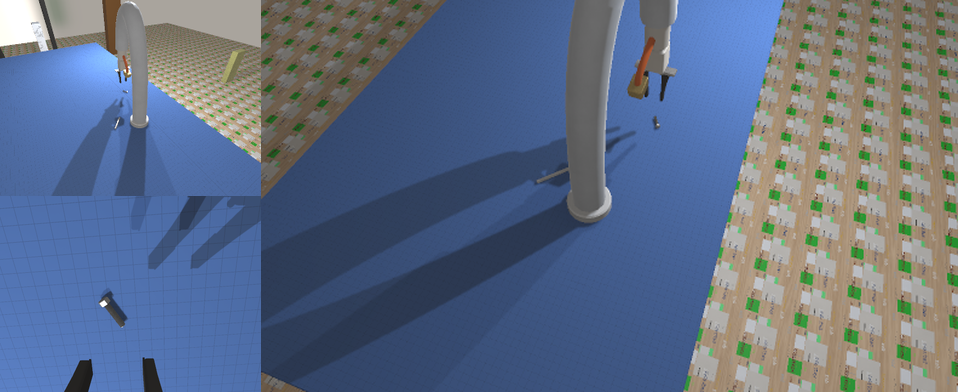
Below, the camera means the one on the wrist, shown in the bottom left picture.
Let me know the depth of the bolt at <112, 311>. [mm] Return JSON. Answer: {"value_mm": 162}
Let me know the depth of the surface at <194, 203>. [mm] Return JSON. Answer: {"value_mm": 137}
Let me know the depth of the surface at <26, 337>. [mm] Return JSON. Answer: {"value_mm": 181}
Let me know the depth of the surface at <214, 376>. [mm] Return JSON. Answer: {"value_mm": 193}
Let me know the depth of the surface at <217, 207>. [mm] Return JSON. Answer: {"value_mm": 138}
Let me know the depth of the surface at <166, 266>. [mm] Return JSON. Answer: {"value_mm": 154}
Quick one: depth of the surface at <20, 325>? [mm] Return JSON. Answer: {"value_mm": 176}
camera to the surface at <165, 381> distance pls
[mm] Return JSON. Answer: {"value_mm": 197}
